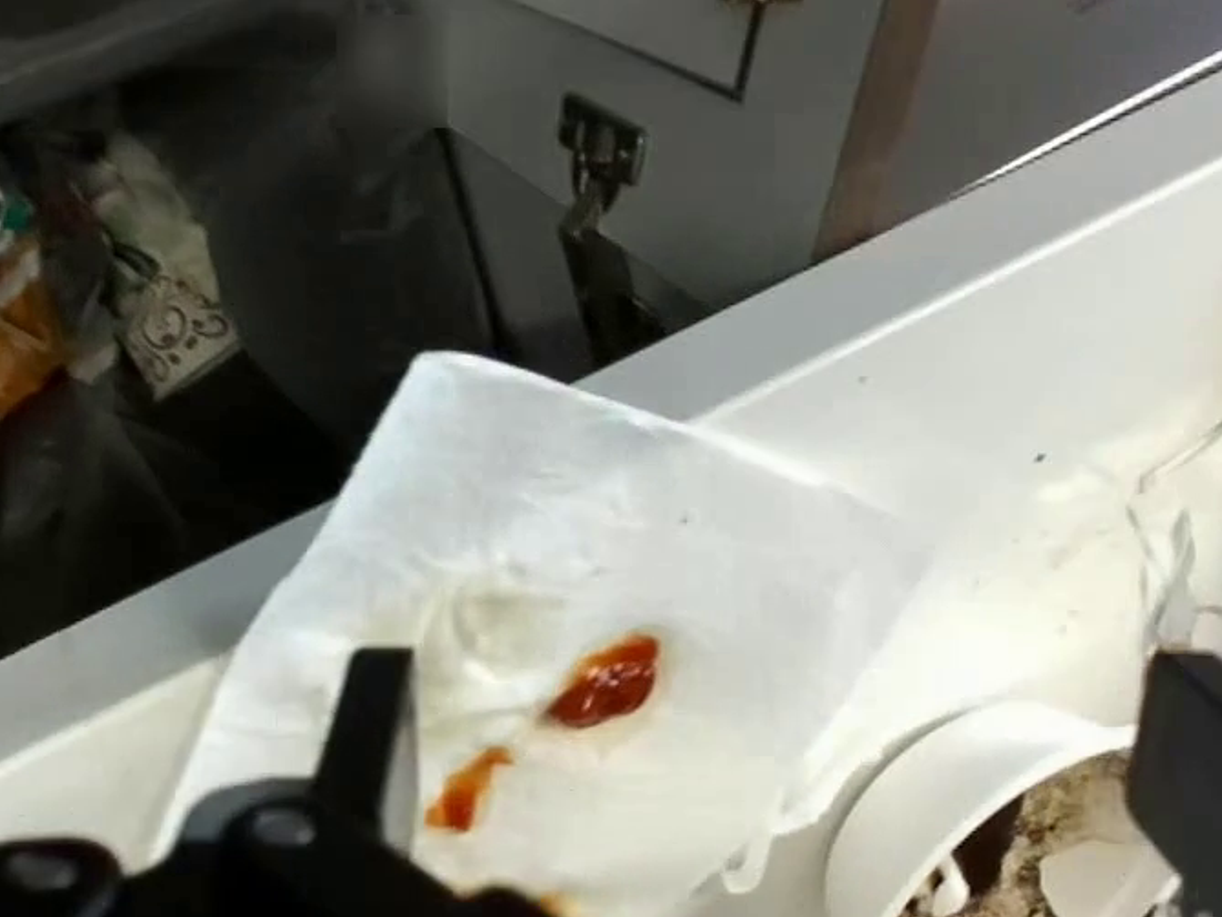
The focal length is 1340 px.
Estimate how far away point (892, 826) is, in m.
0.44
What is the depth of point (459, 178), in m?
0.63
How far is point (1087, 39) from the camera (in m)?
0.44
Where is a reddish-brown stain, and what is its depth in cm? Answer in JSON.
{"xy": [612, 682], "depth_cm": 37.8}
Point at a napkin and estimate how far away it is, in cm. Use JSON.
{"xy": [556, 532], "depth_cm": 33.9}
